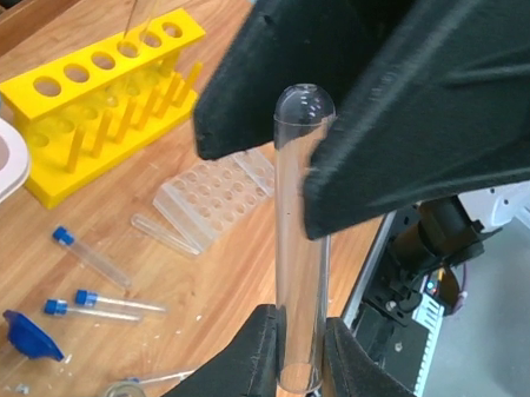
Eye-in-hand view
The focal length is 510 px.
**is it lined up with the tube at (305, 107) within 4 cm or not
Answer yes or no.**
no

